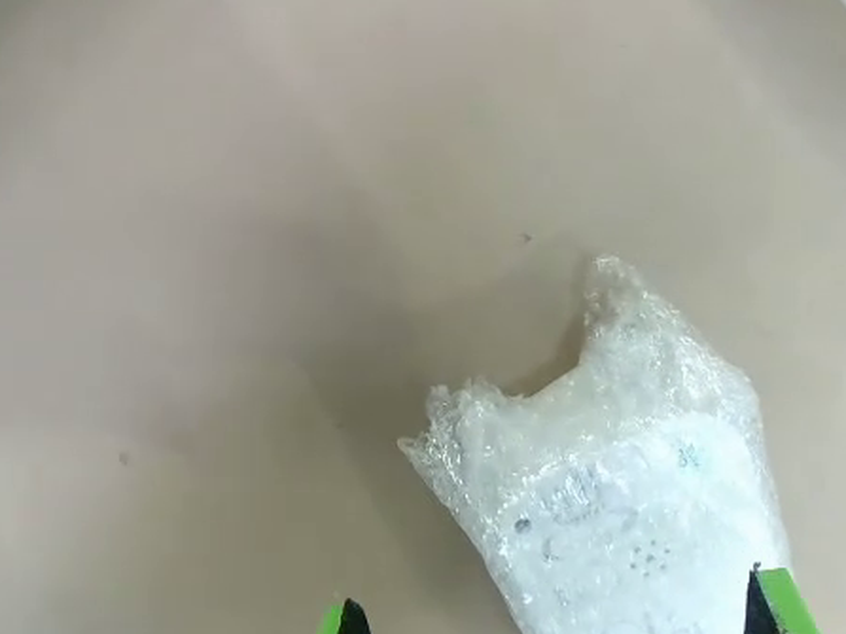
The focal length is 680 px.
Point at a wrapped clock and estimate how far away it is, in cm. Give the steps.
Position in the image: (623, 534)
Edge pixels: (508, 606), (766, 458)
Size in pixels = sqrt((766 - 508)^2 + (606 - 458)^2) = 297 px
Physical size ≈ 7.9 cm
Distance = focal length * physical size / size in pixels = 680 * 7.9 / 297 = 18.1 cm
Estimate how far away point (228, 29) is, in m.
0.166
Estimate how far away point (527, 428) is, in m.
0.171
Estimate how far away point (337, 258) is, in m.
0.192
